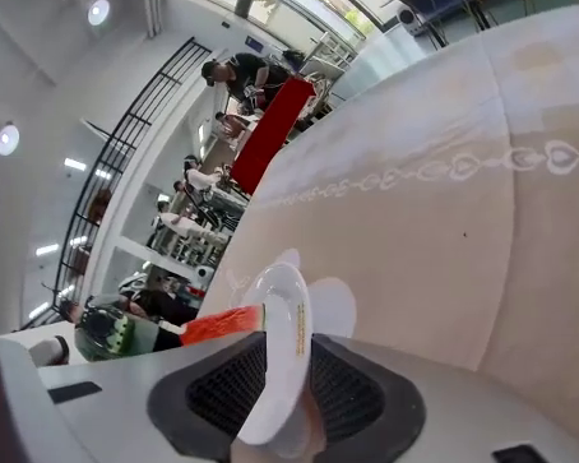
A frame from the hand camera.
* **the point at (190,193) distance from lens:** 273.4 centimeters
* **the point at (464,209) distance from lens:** 7.7 centimeters
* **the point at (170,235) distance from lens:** 433.2 centimeters
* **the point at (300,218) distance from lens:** 21.9 centimeters
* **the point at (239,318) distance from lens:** 15.5 centimeters
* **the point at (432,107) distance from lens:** 11.4 centimeters
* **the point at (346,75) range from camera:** 283.0 centimeters
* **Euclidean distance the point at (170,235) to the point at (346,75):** 503.8 centimeters
